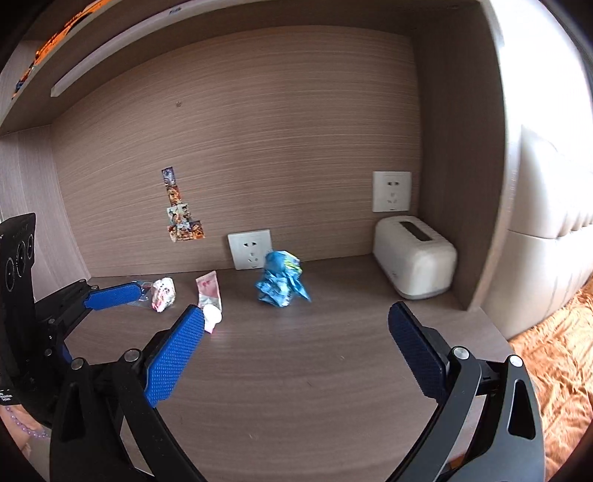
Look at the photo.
Of the white toaster-shaped box located at x=414, y=256 and pixel x=366, y=134, the one sitting further away is pixel x=366, y=134.
The crumpled pale wrapper located at x=163, y=293 appears at a camera distance of 36.0 cm.
The depth offset of the white cap located at x=212, y=316 relative to pixel x=419, y=351 is 24.0 cm.
The crumpled blue wrapper located at x=281, y=282 is at a depth of 34.0 cm.
The camera sees pixel x=390, y=372 at a depth of 23.4 cm.
Between pixel x=174, y=169 and pixel x=365, y=238, the nearer to the camera turns out to be pixel x=174, y=169.
